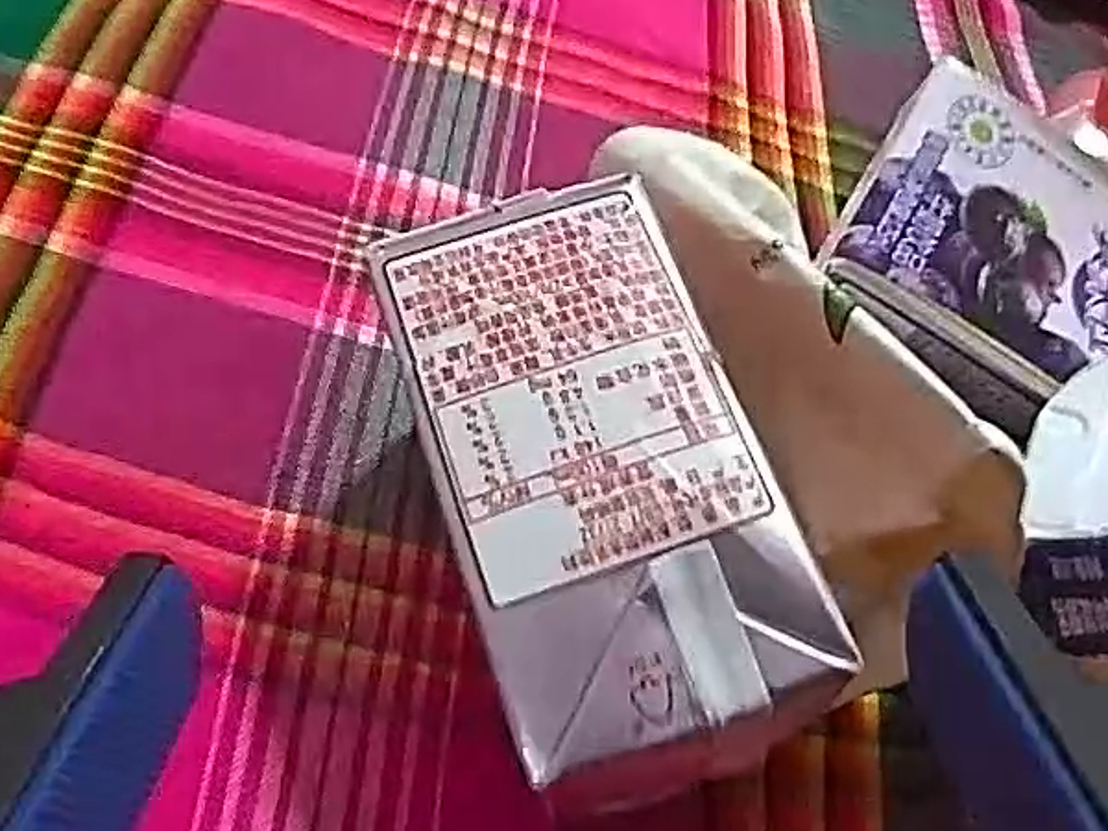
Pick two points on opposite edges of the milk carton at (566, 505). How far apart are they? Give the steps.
True size ≈ 3.5 cm
Edge pixels: (452, 541), (762, 444)
Size in the image = sqrt((762 - 452)^2 + (541 - 444)^2) = 325 px
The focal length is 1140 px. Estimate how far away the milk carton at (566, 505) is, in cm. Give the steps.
Depth = focal length * true size / size in the image = 1140 * 3.5 / 325 = 12.3 cm
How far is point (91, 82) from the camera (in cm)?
20.7
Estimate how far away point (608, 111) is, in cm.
24.4
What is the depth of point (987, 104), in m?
0.197
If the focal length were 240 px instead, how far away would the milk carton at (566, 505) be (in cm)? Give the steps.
Depth = focal length * true size / size in the image = 240 * 3.5 / 325 = 2.6 cm
